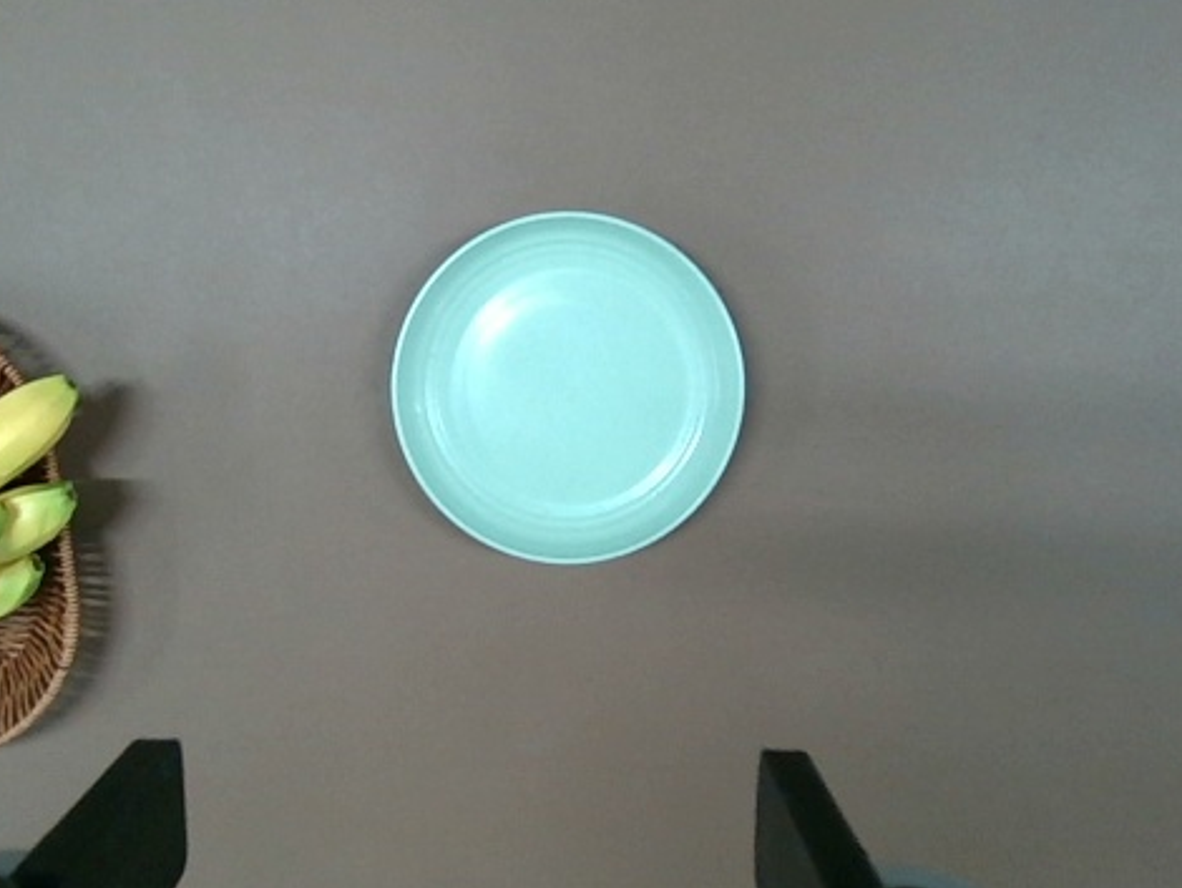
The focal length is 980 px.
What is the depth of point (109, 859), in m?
0.123
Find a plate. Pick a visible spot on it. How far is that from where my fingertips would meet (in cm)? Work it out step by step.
Where the fingertips would meet: at (472, 804), depth ~ 16.4 cm
Plate: at (567, 368), depth ~ 56.8 cm
Forward = object depth - fingertip depth = 56.8 - 16.4 = 40.4 cm
Right of the fingertips ~ 3.0 cm
Down from the fingertips ~ -10.1 cm
Straight-line distance = sqrt(forward**2 + right**2 + down**2) = sqrt(40.4**2 + 3.0**2 + (-10.1)**2) = 41.8 cm
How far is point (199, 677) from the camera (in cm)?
60.8
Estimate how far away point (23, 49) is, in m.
0.559
